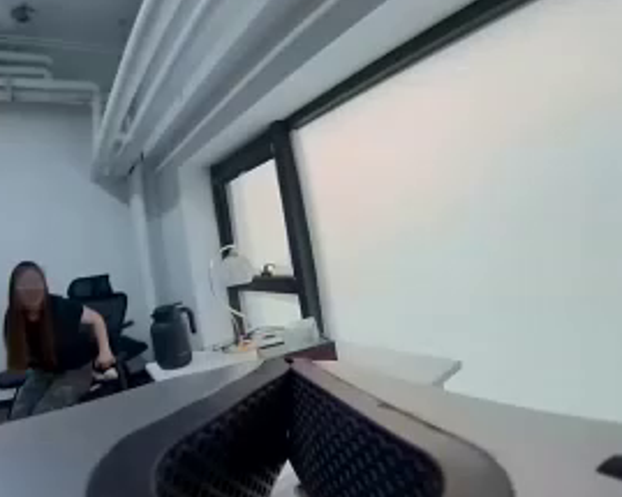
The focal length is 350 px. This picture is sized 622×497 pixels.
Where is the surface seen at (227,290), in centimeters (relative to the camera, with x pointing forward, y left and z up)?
(256.9, 61.3, -31.8)

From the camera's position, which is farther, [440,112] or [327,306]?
[327,306]

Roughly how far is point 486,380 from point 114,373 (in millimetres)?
1920

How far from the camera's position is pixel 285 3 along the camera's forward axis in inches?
43.64

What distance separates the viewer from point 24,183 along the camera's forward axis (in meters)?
2.49

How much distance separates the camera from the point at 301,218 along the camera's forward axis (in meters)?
1.84

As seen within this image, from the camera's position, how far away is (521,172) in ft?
3.33

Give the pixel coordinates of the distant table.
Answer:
(378,361)

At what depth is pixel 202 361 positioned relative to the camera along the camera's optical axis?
4.089 ft

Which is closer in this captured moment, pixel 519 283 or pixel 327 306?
pixel 519 283

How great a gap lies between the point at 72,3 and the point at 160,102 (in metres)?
1.49

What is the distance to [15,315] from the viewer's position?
1500mm

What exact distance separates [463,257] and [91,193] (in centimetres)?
312.0

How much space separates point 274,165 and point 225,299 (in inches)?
43.32

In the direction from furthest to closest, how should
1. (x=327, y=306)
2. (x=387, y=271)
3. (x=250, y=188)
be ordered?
(x=250, y=188), (x=327, y=306), (x=387, y=271)

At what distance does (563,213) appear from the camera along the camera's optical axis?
94.3cm

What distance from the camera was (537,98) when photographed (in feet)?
3.00

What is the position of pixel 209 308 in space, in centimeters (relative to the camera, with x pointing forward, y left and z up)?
(247.0, 72.4, -44.5)
